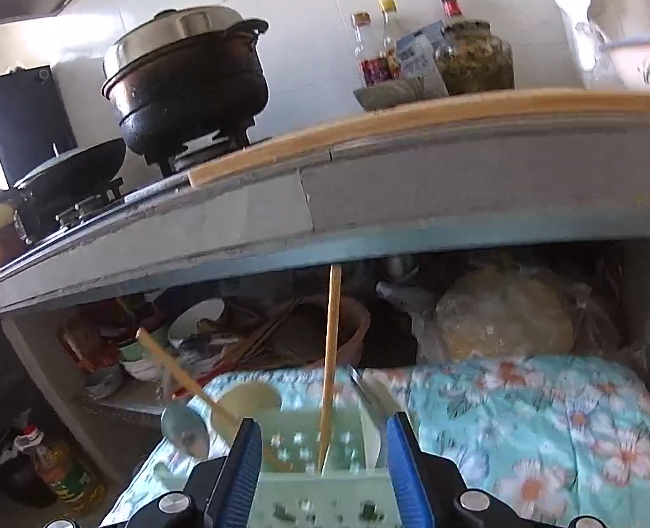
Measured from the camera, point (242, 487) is 9 cm away.
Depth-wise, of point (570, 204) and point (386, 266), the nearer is point (570, 204).
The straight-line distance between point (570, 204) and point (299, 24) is 78 cm.
